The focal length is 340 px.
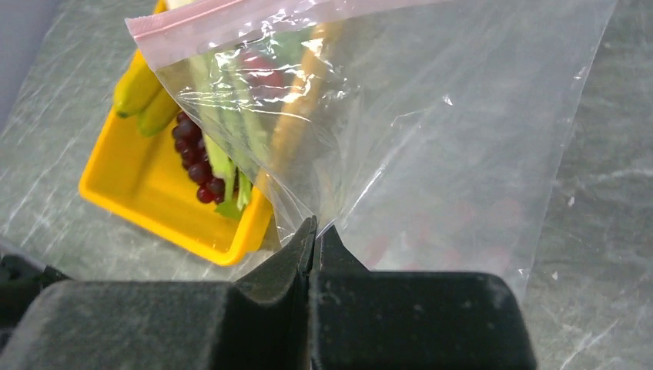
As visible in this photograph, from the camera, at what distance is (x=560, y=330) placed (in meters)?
0.276

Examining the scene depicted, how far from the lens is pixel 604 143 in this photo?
29.4cm

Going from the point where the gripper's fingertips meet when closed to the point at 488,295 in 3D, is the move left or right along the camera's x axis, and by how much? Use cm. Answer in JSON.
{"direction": "right", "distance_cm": 2.1}

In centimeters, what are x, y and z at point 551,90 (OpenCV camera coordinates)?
(21.0, -8.9, 31.7)

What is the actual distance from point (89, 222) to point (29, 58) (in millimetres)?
367

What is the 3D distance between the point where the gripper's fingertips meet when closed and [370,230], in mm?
201

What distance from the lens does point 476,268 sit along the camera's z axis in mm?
306

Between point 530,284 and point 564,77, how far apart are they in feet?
0.645

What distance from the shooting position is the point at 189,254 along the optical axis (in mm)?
406

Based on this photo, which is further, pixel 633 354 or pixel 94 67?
pixel 94 67

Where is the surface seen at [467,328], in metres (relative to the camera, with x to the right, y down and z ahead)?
(0.012, 0.013, 0.030)

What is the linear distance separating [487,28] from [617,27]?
11.3 centimetres

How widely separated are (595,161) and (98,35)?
2.335 feet

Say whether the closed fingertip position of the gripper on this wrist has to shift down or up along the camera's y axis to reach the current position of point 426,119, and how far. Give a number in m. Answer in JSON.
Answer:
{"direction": "up", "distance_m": 0.086}

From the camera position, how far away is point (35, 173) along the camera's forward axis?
52.9 centimetres

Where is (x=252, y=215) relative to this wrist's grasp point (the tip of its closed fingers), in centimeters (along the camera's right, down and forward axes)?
(-7.0, 1.2, 16.9)

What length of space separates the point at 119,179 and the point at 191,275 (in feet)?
0.534

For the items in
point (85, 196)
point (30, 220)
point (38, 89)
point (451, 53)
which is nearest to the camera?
point (451, 53)

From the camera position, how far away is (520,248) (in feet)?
0.976

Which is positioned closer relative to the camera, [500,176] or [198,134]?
[500,176]

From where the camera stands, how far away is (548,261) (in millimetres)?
289

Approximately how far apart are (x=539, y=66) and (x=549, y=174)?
0.109 meters

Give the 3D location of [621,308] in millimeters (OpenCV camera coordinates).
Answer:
(234, 101, 267)

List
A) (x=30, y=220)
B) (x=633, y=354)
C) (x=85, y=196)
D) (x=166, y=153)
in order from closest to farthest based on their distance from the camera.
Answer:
(x=633, y=354) → (x=85, y=196) → (x=166, y=153) → (x=30, y=220)

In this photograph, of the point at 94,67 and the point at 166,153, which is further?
the point at 94,67

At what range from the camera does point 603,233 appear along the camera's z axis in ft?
0.922

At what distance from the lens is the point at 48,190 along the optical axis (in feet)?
1.675
